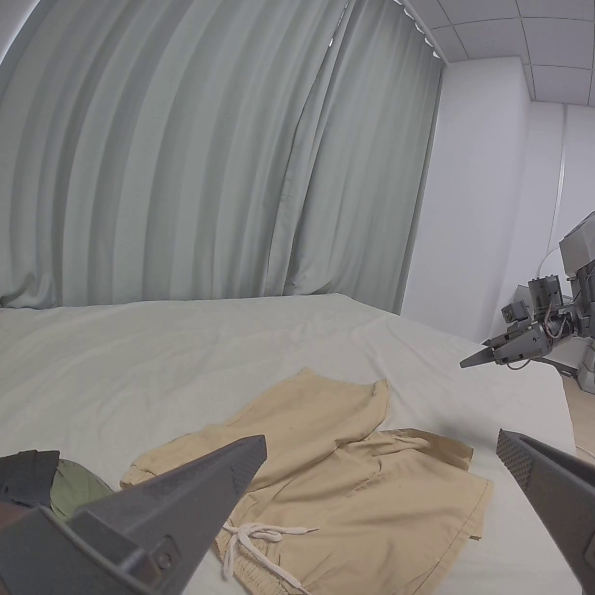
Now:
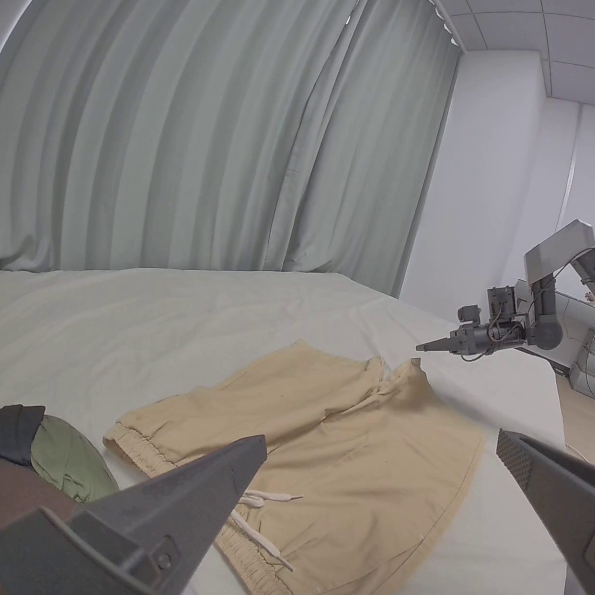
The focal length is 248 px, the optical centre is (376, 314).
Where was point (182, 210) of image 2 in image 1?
[181, 241]
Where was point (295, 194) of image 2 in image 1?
[291, 218]
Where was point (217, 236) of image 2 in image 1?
[217, 265]
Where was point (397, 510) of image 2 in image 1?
[413, 535]
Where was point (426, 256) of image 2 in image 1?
[425, 269]
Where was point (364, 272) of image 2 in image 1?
[364, 290]
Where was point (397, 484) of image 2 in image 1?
[411, 509]
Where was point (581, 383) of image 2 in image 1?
[589, 384]
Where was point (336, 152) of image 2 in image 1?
[329, 174]
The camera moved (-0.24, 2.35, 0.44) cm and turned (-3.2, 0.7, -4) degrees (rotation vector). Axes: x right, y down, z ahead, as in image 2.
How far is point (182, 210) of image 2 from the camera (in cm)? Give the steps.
Match in image 1: (181, 241)
Lens distortion: too large to triangulate
Depth by eye ≈ 84.4 cm
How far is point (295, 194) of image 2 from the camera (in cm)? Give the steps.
Match in image 1: (291, 218)
Lens distortion: too large to triangulate
Depth by eye ≈ 122.3 cm
